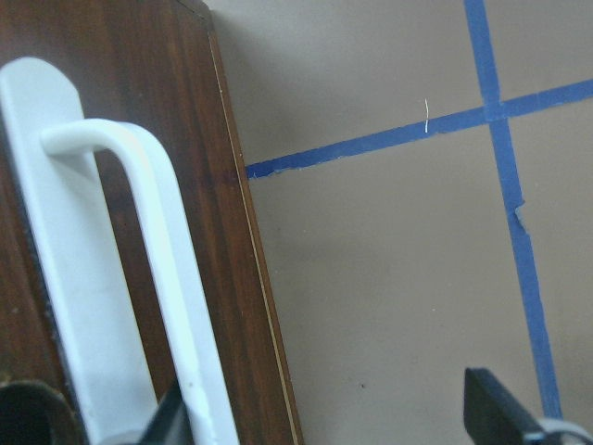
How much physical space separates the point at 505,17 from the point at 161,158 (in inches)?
8.20

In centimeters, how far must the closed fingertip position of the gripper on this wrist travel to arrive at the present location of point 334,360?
12.9

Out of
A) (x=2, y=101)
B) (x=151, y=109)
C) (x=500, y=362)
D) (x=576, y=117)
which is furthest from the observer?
(x=500, y=362)

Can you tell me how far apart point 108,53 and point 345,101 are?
0.138 meters

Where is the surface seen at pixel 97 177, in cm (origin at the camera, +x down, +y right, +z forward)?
(-1.4, -6.7, 14.1)

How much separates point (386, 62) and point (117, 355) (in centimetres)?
20.8

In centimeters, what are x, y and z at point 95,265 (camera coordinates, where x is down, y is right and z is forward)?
(1.4, -6.5, 13.4)

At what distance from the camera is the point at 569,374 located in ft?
0.814

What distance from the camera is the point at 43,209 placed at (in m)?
0.120

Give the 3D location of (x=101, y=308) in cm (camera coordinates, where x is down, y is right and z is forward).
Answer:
(2.8, -6.2, 13.3)

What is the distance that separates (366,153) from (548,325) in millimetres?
146

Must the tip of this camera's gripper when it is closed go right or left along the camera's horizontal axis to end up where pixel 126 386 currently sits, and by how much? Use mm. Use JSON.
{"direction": "left", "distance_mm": 67}

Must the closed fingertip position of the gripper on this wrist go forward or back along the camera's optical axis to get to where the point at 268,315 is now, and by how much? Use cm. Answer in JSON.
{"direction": "forward", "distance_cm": 11.6}

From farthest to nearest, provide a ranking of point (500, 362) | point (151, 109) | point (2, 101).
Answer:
point (500, 362)
point (151, 109)
point (2, 101)

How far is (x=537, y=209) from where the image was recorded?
0.789ft

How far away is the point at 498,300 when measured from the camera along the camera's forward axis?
0.829 feet

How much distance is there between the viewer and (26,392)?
0.111 meters

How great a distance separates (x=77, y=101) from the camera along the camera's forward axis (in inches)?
5.48

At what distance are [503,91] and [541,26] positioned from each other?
0.037 m

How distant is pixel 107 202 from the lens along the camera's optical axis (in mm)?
152

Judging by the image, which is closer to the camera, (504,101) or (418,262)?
(504,101)

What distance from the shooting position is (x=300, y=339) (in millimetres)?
288

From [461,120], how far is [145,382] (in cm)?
20.7

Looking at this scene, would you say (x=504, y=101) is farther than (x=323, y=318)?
No

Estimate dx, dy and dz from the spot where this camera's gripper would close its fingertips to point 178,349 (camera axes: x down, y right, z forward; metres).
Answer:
(-0.025, -0.044, -0.043)

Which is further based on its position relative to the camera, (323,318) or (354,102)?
(323,318)

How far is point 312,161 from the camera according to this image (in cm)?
27.0
